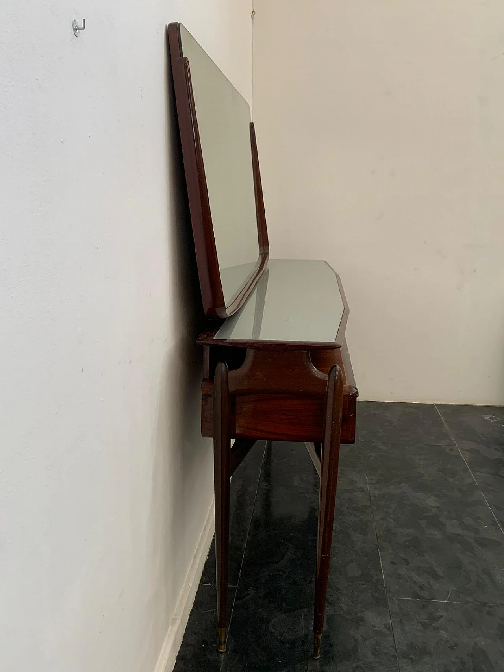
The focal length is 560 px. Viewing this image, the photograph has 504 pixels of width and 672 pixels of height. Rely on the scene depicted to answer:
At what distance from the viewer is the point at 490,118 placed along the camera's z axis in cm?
259

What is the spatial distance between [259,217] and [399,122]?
0.85 metres

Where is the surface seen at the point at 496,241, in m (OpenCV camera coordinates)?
(1.18, -0.46, 2.72)

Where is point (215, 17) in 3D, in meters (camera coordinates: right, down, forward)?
(-0.11, -0.96, 1.71)

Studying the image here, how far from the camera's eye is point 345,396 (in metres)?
1.26

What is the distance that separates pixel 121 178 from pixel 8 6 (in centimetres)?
36

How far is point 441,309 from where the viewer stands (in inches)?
111

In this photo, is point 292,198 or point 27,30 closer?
point 27,30

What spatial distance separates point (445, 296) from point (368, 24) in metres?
1.31

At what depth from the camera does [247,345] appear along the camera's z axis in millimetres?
1202

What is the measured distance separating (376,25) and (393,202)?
2.59 feet

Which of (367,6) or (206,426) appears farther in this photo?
(367,6)

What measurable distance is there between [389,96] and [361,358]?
4.14 feet

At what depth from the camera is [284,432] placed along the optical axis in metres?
1.31

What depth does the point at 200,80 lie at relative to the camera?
1.32 m

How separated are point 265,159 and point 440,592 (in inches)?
78.7

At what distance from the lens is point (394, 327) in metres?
2.84

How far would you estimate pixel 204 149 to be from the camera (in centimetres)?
129

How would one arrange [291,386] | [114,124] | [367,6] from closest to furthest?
[114,124], [291,386], [367,6]

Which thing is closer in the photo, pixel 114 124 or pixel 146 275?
pixel 114 124

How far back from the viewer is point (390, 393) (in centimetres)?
293

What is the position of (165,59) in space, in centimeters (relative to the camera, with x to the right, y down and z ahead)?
(-18, -56, 115)

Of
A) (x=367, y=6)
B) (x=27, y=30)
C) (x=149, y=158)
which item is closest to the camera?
(x=27, y=30)
